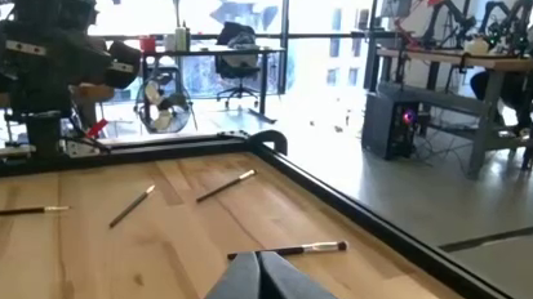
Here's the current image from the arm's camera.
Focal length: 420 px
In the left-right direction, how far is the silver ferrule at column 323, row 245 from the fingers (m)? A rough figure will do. right by 0.10
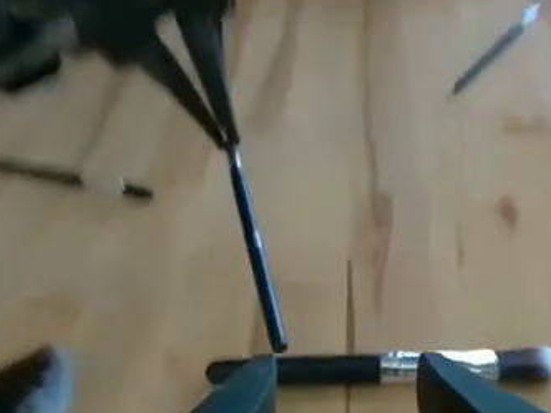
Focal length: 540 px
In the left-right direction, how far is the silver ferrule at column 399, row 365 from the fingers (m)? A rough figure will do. right by 0.03
